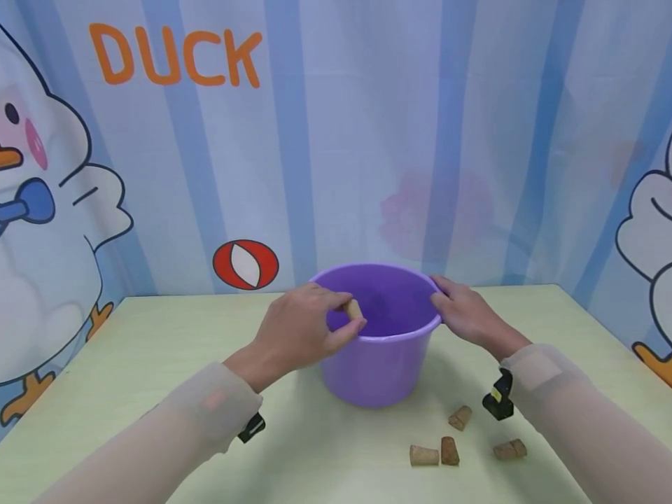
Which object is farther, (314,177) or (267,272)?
(267,272)

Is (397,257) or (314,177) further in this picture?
(397,257)

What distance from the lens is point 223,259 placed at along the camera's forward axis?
0.780m

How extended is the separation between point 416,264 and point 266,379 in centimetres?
52.2

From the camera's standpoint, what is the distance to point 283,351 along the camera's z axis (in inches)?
14.50

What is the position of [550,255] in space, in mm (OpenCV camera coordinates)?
(473, 8, 805)

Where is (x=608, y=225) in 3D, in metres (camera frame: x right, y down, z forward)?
(0.512, -0.055, 0.688)

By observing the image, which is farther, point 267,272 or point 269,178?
point 267,272

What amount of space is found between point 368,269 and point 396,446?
11.94 inches

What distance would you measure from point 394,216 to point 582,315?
429 millimetres

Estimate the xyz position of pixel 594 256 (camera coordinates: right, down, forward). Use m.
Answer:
(0.512, 0.010, 0.725)

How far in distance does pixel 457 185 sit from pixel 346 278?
0.954 feet

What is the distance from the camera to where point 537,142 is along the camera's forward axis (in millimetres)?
678

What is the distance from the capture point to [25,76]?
0.557m

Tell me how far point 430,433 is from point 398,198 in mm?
458

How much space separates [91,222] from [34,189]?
0.605 feet

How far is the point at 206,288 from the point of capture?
81.9 centimetres

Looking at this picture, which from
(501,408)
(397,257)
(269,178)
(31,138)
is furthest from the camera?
(397,257)

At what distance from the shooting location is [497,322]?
0.438 meters

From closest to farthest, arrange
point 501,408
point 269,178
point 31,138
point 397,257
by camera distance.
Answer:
1. point 501,408
2. point 31,138
3. point 269,178
4. point 397,257

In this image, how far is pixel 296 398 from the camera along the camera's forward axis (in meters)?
0.556

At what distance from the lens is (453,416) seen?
1.688ft

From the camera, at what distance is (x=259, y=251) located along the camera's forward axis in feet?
2.526
